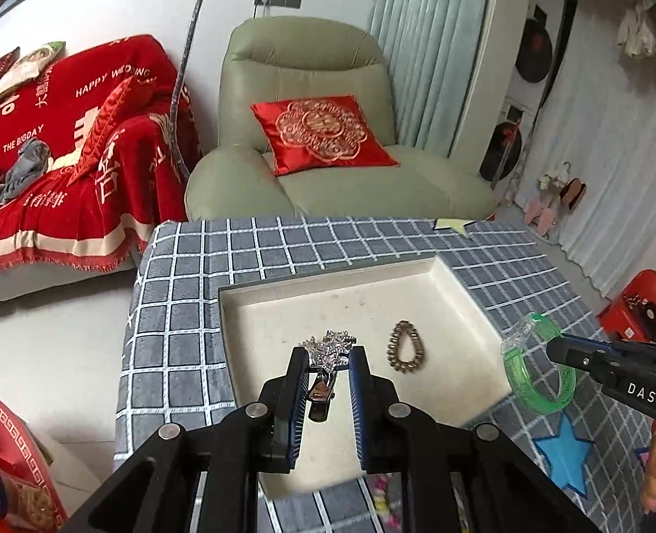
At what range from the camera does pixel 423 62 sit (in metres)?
1.01

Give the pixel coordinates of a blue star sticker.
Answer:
(563, 457)

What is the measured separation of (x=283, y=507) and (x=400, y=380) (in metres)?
0.17

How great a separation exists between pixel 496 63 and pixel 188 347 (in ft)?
4.94

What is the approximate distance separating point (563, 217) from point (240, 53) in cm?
245.4

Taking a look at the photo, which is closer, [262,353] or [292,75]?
[262,353]

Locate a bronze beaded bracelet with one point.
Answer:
(406,347)

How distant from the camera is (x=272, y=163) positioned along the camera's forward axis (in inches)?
36.59

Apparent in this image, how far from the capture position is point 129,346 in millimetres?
242

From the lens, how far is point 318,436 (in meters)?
0.21

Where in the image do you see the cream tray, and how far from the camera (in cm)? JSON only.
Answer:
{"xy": [466, 299], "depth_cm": 33.8}

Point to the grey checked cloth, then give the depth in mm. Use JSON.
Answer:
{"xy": [178, 299], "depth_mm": 300}

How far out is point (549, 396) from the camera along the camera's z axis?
0.850ft

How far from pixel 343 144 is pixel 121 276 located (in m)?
1.01

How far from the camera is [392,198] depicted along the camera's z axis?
0.76m

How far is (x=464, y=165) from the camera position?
1.26 meters

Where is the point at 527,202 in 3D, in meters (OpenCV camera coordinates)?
(1.730, -0.581, 2.015)

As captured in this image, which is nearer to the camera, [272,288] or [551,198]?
[272,288]

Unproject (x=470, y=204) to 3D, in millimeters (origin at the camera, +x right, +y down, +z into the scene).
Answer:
(456, -205, 824)

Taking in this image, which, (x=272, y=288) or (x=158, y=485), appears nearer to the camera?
(x=158, y=485)

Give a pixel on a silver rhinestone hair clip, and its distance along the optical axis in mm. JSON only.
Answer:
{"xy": [329, 352], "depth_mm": 129}

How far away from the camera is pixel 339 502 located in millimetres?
174
